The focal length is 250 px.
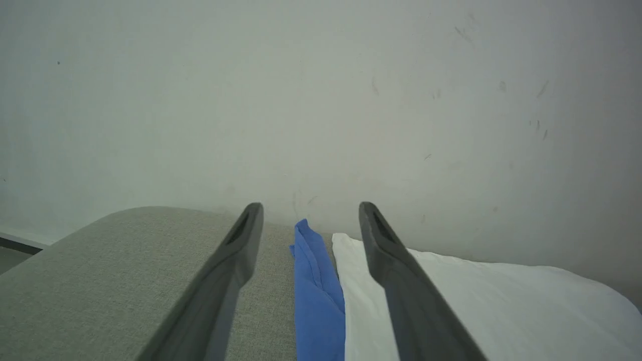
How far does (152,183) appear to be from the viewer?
22.01 inches

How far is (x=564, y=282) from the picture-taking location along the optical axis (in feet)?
1.05

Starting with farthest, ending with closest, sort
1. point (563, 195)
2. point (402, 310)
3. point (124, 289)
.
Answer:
point (563, 195), point (124, 289), point (402, 310)

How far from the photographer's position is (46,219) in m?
0.66

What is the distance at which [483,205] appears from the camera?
0.46 m

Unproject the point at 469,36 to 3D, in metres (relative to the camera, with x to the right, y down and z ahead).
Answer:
(0.228, -0.212, 0.368)

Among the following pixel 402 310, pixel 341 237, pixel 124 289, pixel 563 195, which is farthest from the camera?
pixel 563 195

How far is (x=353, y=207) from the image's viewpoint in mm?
503

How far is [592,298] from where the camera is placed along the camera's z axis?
295 millimetres

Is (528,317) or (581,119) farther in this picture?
(581,119)

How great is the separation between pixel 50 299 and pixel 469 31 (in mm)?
611

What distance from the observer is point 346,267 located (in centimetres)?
30.3

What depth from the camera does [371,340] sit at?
0.21m

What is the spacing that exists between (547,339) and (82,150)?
87.4 cm

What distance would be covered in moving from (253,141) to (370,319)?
36.9cm

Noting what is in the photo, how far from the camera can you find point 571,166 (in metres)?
0.41

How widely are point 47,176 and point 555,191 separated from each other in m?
1.14

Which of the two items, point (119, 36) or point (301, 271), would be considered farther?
point (119, 36)

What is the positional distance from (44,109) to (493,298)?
0.92 meters

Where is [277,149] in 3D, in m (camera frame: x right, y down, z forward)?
(-0.083, -0.049, 0.484)

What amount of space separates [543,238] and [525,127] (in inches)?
9.26

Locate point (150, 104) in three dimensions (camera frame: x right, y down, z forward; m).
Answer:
(-0.341, -0.142, 0.490)
